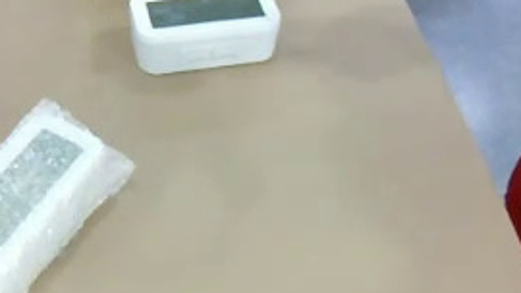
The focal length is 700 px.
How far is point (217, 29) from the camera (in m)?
0.62
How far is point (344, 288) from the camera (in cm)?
53.6
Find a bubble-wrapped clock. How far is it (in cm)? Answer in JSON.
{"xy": [24, 209], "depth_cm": 49.7}
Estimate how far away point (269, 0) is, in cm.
64.9
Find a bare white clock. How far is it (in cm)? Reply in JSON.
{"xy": [205, 26], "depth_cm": 62.6}
